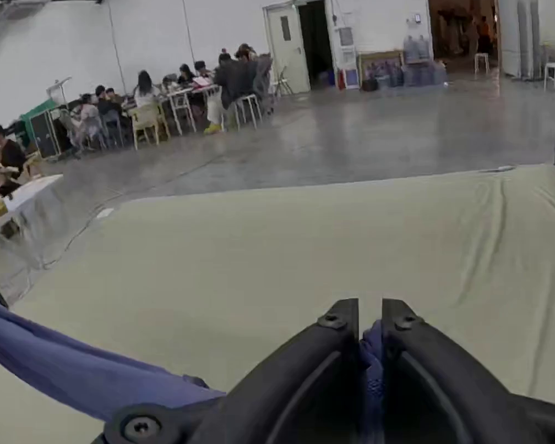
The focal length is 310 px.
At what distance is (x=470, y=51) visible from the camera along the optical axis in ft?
18.221

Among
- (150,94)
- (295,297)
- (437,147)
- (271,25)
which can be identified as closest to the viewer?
(295,297)

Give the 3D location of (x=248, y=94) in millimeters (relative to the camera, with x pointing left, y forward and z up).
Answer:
(532, 4758, 1994)

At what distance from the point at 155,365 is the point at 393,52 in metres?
6.382

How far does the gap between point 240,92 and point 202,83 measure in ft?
2.328

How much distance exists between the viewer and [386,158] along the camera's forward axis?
2.739m

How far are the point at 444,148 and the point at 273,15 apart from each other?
5326mm

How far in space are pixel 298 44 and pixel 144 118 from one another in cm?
363.8

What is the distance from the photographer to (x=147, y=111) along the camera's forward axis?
16.250ft

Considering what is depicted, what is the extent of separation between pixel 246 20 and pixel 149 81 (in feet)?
9.309

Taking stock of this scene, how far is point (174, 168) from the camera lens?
3811 mm

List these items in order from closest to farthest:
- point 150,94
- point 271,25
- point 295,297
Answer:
point 295,297 → point 150,94 → point 271,25

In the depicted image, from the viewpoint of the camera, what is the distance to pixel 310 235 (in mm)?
921

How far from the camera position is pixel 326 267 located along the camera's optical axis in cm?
77.8

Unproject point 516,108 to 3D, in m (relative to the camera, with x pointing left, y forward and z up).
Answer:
(-3.148, 3.120, 1.466)

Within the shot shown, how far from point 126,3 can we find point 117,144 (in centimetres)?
404.6

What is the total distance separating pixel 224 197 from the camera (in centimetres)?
130.5

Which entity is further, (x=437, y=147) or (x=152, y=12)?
(x=152, y=12)

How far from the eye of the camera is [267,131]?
4.390 m

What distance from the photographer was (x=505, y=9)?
3941 millimetres

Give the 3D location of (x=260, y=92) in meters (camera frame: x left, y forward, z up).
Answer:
(0.365, 5.007, 2.137)

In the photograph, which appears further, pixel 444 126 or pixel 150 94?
pixel 150 94

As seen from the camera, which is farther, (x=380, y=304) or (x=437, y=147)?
(x=437, y=147)
